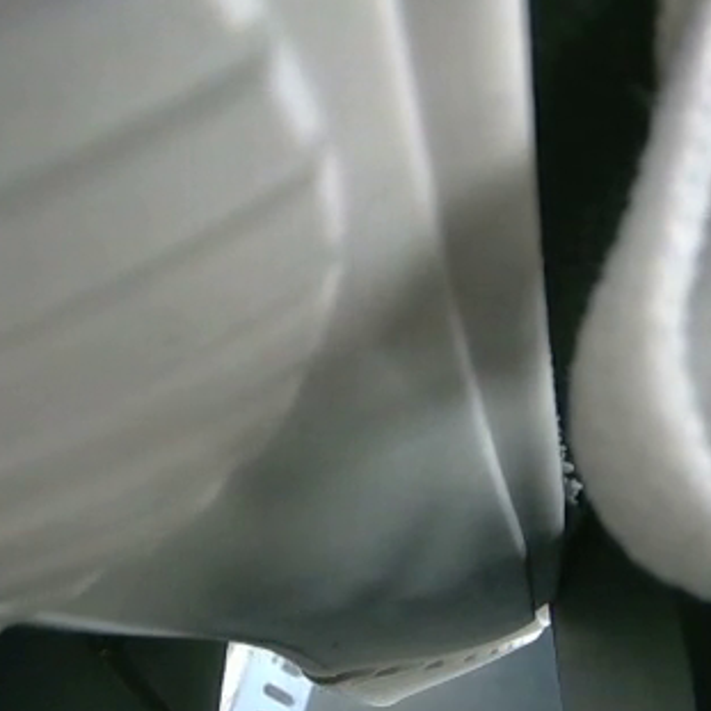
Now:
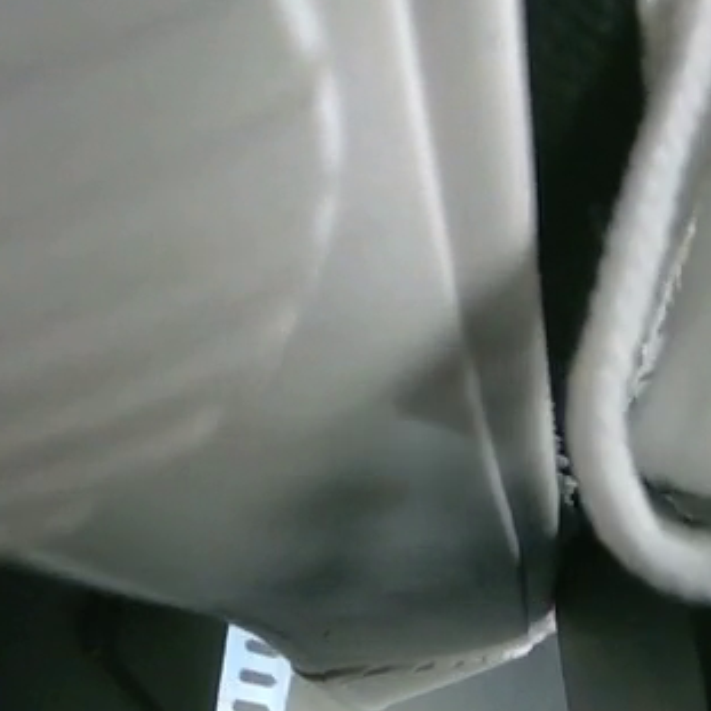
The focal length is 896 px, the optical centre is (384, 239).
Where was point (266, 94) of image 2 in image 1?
moved
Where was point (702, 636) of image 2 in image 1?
on the gripper
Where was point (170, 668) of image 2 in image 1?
on the gripper
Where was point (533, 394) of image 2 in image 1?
on the gripper
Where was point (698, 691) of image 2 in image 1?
on the gripper
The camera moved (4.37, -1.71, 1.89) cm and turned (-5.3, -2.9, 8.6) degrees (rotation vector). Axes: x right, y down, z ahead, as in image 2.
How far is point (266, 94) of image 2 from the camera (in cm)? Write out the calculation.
Match in image 1: it moved, so can't triangulate
Depth ~ 4.8 cm
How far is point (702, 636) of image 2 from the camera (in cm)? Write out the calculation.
Match in image 1: it moves with the camera, so can't triangulate
Depth ~ 6.4 cm
